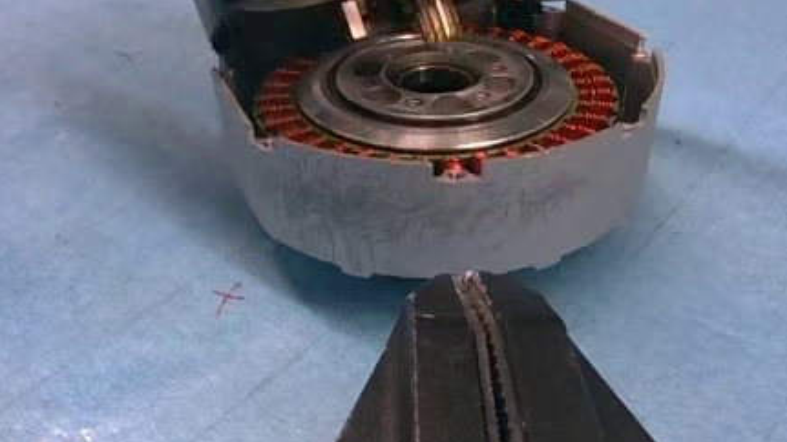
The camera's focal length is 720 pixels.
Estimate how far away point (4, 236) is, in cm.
16.6
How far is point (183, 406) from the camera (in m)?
0.127
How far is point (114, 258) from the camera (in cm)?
15.9
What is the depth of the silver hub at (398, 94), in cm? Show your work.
Physical span ≈ 5.5 cm
Endpoints: (296, 94), (576, 94)
Span in pixels = 576 - 296 = 280 px
Depth = focal length · physical span / span in pixels = 720 · 5.5 / 280 = 14.1 cm
